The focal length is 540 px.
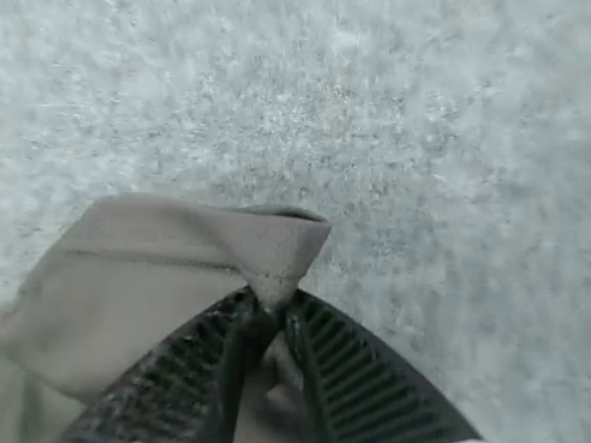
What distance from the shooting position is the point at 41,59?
239mm

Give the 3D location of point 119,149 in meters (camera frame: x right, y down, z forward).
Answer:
(-0.074, -0.030, 0.229)

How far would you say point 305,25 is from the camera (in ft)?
0.804

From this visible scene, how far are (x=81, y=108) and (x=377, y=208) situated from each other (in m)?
0.132

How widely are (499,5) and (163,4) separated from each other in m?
0.152

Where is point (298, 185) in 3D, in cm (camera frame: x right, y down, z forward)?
(0.1, -1.5, 22.7)

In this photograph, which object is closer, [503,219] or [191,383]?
[191,383]

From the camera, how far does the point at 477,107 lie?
0.772ft

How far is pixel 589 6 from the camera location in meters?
0.246

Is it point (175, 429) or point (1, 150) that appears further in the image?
point (1, 150)

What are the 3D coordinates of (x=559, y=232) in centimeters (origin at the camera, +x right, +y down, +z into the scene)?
(10.8, 0.4, 22.2)

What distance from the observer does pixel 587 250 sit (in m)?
0.221

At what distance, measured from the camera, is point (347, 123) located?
9.21 inches

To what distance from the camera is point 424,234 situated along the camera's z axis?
22.2 cm

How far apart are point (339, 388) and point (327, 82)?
166mm

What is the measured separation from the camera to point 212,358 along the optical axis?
0.106 meters

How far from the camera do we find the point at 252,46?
242 mm

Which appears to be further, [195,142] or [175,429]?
[195,142]

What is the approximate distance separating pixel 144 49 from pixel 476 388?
0.645ft

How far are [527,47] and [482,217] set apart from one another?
83 mm

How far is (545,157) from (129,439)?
0.205 metres
